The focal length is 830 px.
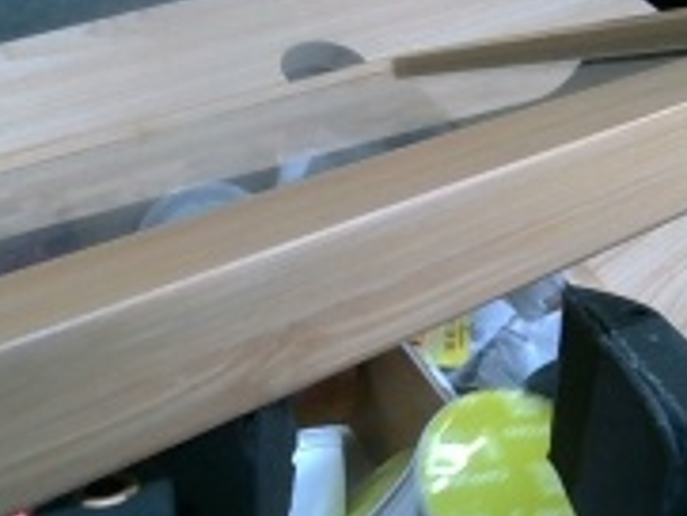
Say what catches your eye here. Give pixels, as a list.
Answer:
- raised glass lid (301, 278)

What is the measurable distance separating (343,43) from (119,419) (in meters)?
0.430

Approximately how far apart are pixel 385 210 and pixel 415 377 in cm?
17.6

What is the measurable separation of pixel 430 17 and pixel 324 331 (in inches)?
18.19

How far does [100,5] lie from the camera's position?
63.41 inches

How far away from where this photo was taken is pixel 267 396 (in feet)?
0.247

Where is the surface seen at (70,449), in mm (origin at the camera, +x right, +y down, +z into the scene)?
(-23, 16, 68)

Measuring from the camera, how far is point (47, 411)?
6.6 centimetres

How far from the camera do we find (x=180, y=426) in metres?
0.071

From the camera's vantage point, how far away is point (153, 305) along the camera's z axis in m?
0.068

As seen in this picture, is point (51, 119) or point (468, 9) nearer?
point (51, 119)

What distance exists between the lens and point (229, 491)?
0.240 ft

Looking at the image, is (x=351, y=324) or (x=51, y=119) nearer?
(x=351, y=324)

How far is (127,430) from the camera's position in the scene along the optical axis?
2.74 inches

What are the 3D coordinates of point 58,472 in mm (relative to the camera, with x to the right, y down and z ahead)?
(-24, 18, 67)

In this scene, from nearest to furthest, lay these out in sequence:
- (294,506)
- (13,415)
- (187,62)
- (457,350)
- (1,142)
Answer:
(13,415) → (294,506) → (457,350) → (1,142) → (187,62)

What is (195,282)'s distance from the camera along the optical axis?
7.0 centimetres

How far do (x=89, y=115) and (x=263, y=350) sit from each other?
1.170ft
